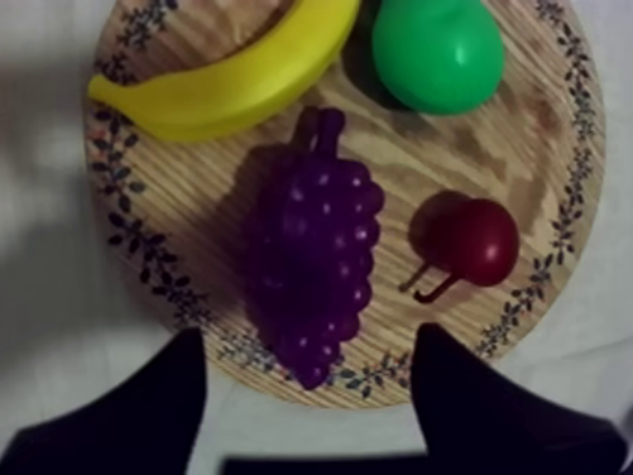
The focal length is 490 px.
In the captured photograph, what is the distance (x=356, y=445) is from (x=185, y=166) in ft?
0.678

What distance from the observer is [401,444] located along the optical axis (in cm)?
31.1

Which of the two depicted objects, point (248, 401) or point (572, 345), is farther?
point (572, 345)

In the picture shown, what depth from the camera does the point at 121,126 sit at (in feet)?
0.741

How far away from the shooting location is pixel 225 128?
0.218 metres

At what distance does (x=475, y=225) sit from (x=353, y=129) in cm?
8.4

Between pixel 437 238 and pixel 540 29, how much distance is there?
158 mm

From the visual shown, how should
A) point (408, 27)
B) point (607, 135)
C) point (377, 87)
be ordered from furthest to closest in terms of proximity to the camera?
point (607, 135)
point (377, 87)
point (408, 27)

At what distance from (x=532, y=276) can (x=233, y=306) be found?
19.4cm

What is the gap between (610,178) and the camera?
321 mm

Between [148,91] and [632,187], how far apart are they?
35.2 cm

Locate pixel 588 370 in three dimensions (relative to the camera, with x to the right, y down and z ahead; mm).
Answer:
(225, 109, 348)

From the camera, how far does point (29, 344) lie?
0.240 m

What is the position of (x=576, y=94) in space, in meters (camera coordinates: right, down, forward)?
(0.178, -0.097, 0.288)

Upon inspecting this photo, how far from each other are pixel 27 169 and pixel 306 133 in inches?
6.03

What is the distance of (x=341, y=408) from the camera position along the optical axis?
28.0cm

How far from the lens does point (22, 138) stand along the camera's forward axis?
222 mm

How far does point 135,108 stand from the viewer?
208 millimetres

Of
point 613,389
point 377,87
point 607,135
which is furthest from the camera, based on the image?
point 613,389

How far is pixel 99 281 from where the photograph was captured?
246mm

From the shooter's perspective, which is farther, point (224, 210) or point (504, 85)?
point (504, 85)

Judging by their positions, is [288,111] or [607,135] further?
[607,135]

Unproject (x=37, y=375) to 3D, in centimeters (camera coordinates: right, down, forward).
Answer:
(-16.3, 8.1, 24.4)
